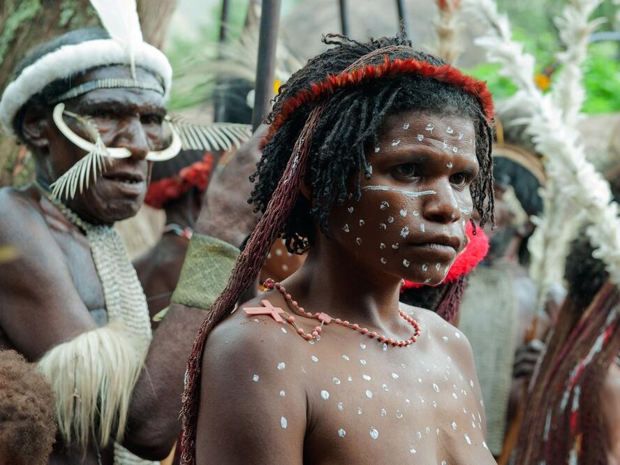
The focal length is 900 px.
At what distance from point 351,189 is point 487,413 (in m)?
3.39

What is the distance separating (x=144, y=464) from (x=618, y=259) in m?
1.99

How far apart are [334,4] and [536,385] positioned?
10420 mm

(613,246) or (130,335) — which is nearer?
(130,335)

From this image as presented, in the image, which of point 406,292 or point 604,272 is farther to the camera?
point 604,272

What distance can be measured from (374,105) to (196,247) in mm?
944

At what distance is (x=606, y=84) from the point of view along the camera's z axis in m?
10.9

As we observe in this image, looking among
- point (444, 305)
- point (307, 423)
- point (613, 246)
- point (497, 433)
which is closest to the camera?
point (307, 423)

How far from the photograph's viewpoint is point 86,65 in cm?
293

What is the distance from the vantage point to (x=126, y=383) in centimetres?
261

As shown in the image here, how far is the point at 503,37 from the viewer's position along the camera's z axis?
3.99 m

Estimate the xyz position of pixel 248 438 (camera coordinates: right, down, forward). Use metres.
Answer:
(-0.12, 0.41, 1.81)

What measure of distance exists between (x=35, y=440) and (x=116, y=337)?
0.49m

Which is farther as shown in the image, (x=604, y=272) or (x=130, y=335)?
(x=604, y=272)

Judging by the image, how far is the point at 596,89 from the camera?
10981 mm

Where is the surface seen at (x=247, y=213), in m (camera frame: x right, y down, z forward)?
(-0.19, -0.06, 2.74)

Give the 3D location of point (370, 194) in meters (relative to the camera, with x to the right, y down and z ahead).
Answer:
(0.13, -0.09, 2.02)

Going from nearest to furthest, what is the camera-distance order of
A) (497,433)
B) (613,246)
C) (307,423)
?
(307,423) → (613,246) → (497,433)

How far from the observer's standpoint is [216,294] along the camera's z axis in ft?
8.88

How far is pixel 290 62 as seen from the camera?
13.3ft

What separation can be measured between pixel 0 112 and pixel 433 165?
171 cm

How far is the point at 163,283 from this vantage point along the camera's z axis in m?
4.46

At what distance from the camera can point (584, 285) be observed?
4258 millimetres
